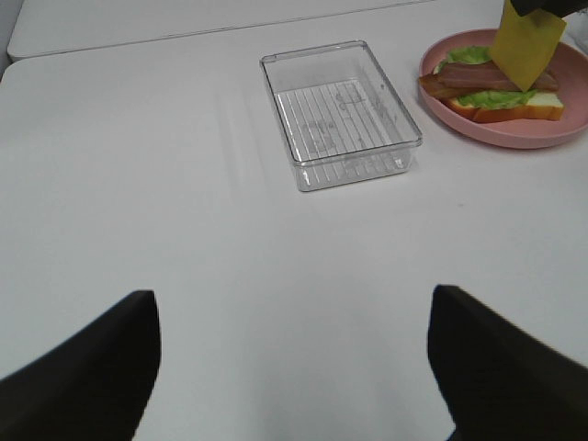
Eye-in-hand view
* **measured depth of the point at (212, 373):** 0.353 m
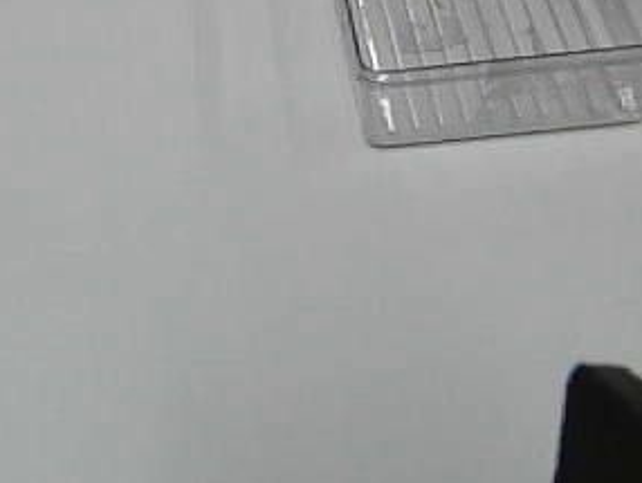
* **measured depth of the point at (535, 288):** 0.433 m
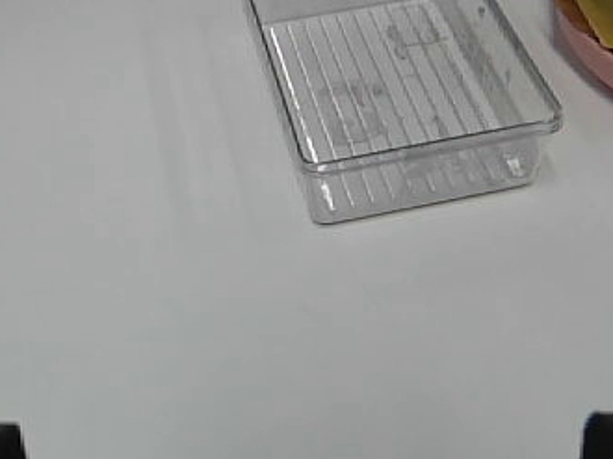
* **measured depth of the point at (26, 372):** 0.417 m
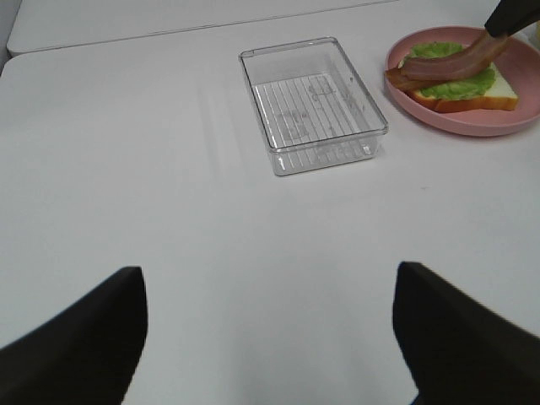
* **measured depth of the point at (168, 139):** 0.516 m
